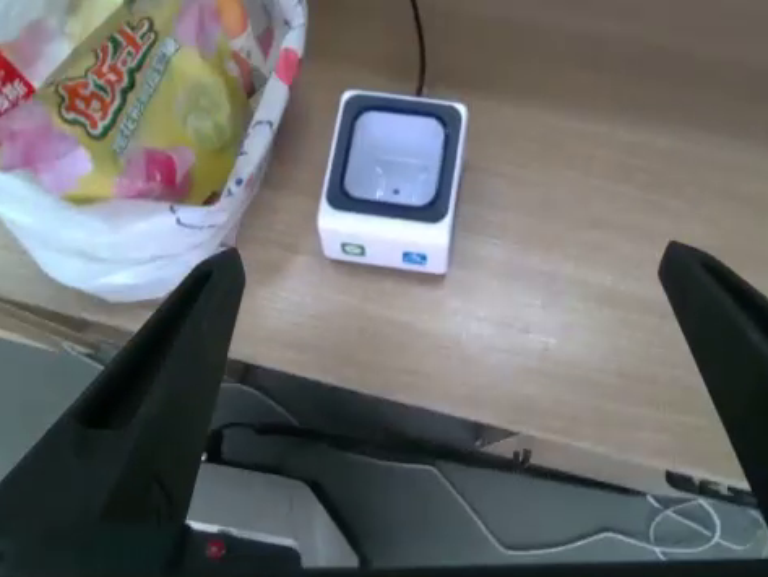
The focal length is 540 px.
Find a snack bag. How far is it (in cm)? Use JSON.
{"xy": [125, 132], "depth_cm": 34.8}
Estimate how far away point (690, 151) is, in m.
0.437
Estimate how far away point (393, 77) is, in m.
0.451
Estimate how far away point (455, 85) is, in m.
0.451
